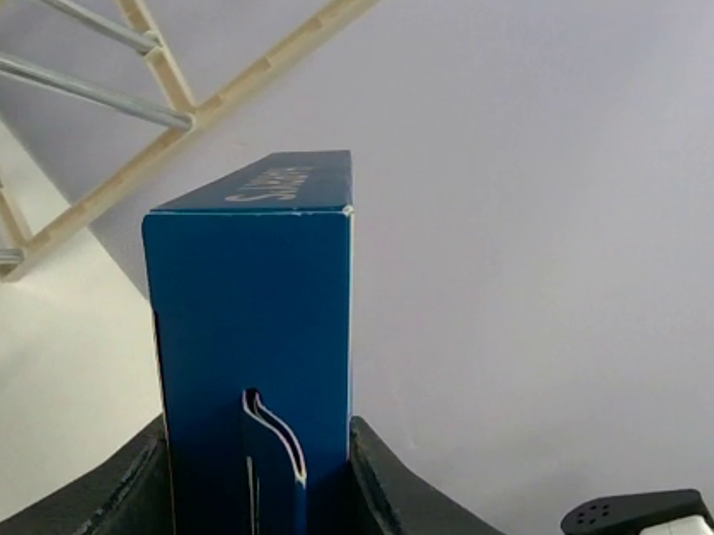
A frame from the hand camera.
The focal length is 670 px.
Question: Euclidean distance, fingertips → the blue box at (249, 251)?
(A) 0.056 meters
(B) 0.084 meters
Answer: A

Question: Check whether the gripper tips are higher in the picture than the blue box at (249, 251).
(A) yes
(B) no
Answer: B

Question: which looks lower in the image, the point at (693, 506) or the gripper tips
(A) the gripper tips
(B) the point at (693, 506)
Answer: B

